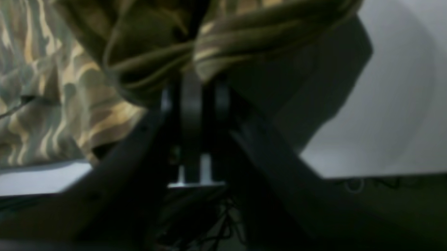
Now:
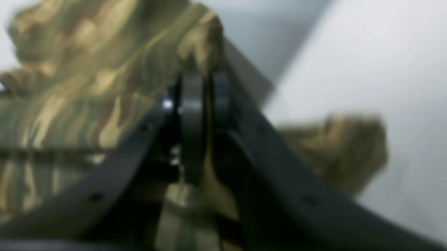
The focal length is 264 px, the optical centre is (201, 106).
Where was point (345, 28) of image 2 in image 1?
out of view
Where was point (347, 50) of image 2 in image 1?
out of view
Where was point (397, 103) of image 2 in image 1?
out of view
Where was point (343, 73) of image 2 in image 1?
out of view
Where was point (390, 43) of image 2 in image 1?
out of view
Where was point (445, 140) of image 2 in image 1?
out of view
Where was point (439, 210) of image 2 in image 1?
out of view
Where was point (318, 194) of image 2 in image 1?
on the gripper
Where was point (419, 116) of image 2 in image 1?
out of view
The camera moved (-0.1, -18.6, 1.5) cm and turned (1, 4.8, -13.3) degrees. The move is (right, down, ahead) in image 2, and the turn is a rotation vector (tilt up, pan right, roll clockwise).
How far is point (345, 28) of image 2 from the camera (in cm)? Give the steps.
In image 1: out of view, so can't triangulate
Depth ≈ 14.4 cm
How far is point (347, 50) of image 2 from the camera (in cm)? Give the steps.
In image 1: out of view, so can't triangulate
Depth ≈ 14.2 cm
